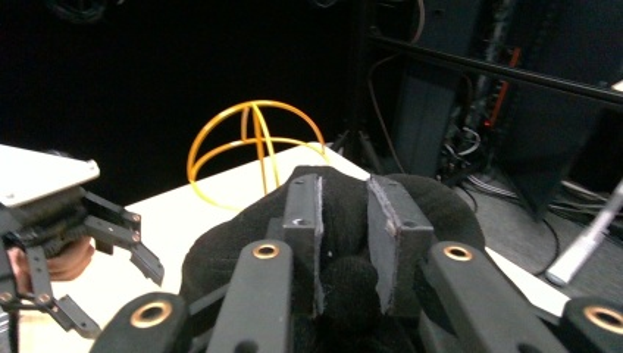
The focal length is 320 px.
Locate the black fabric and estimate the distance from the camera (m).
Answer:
(346, 283), 0.090 m

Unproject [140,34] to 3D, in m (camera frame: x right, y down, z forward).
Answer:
(-0.533, -0.442, 0.990)

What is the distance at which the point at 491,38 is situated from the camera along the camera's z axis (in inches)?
61.23

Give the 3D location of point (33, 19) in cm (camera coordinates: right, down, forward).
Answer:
(-72.6, -40.9, 83.1)

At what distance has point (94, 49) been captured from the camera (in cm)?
93.7

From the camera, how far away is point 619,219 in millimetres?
1563

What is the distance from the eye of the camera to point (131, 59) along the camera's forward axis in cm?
100.6

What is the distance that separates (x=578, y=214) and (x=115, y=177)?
84.90 inches

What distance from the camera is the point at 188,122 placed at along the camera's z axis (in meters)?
1.22

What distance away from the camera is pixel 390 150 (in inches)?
66.52

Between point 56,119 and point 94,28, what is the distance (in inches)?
11.68

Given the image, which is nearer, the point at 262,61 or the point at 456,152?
the point at 262,61

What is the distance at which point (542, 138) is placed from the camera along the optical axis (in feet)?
4.58

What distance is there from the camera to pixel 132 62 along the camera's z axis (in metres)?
1.01

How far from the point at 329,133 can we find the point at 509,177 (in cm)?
99.1

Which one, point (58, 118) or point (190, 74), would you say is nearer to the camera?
point (58, 118)

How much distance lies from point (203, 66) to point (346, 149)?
0.87 metres

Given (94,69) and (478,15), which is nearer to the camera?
(94,69)
